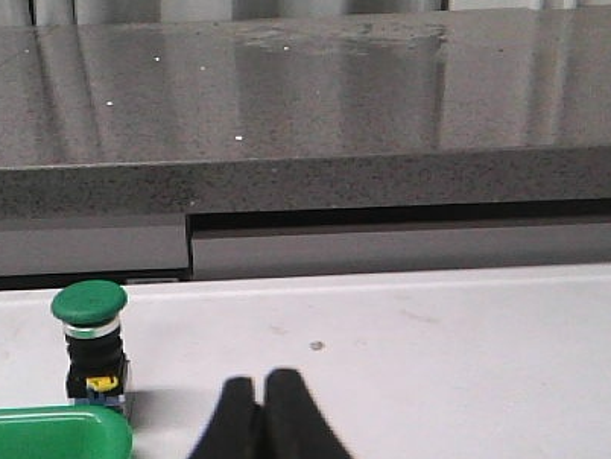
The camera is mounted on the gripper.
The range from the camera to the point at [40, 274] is 54.9 cm.
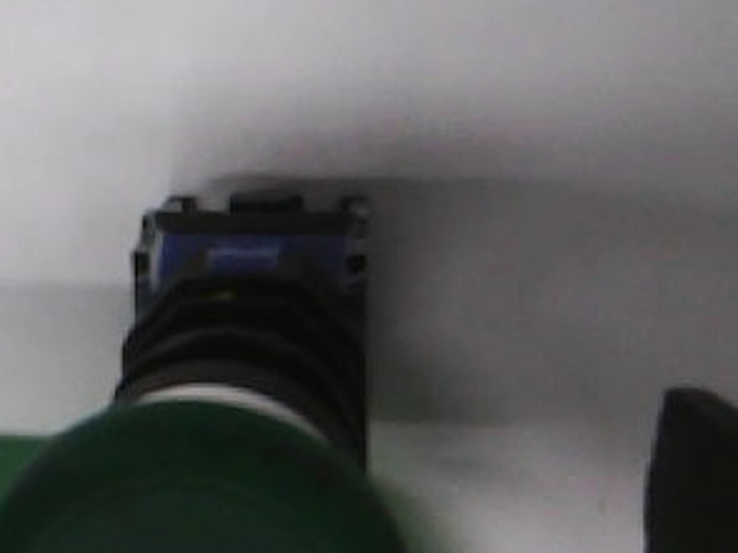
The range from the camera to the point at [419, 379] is 18.6 cm.
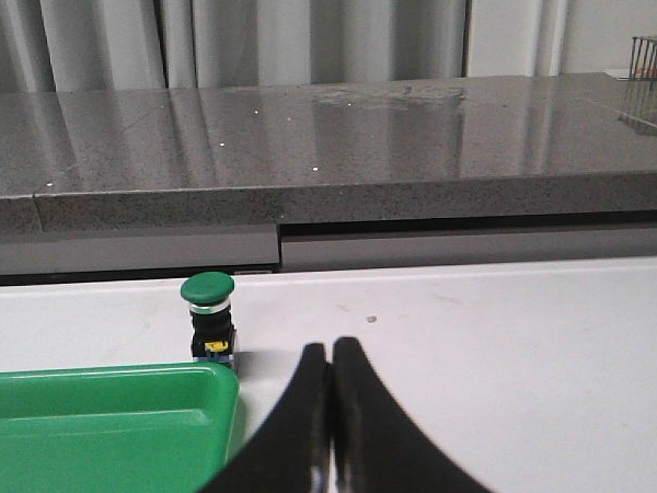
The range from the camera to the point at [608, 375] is 40.5 cm.
